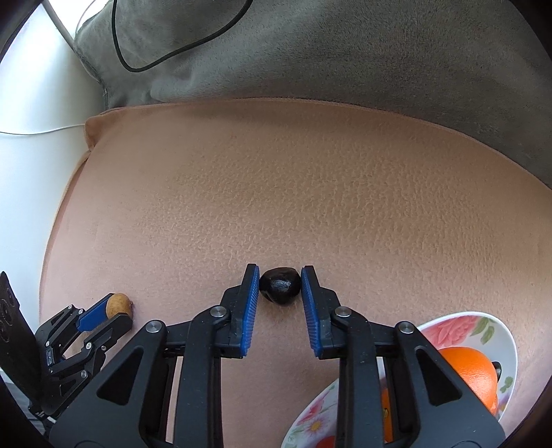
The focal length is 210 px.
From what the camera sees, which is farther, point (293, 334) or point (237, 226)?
point (237, 226)

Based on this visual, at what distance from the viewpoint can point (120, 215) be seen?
0.613ft

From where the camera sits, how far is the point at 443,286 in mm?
109

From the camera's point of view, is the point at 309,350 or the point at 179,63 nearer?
the point at 309,350

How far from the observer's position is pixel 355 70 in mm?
114

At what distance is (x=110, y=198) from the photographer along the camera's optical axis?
0.201m

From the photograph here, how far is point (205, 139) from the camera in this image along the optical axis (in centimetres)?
19.3

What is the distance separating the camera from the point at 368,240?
132 millimetres

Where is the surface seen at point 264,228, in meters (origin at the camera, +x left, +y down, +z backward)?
(0.009, 0.007, -0.150)

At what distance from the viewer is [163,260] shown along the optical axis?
0.515 feet

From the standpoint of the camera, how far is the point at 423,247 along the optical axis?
0.121m

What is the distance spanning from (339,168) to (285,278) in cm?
9.0

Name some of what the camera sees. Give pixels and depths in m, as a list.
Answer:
- dark glossy fruit (279, 285): 0.118 m

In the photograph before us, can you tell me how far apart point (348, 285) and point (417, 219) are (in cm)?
6.9

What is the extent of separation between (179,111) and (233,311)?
9.59 inches

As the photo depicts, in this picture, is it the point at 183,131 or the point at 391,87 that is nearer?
the point at 391,87

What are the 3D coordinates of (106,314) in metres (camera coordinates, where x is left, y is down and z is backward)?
(0.155, 0.088, -0.131)

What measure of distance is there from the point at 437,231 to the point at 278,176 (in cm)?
12.8
